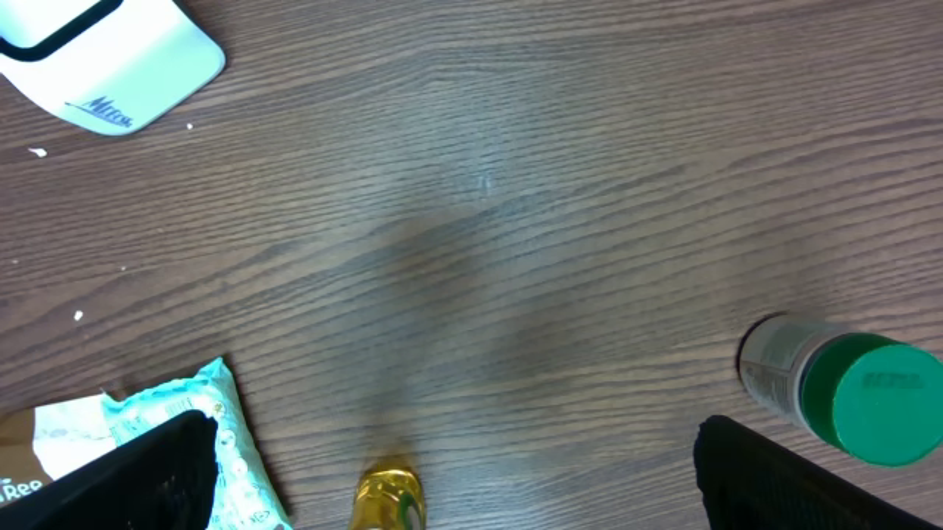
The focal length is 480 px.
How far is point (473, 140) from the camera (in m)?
0.31
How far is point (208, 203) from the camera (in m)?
0.30
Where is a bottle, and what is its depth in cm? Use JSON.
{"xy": [843, 380], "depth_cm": 24.3}
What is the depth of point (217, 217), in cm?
30.4
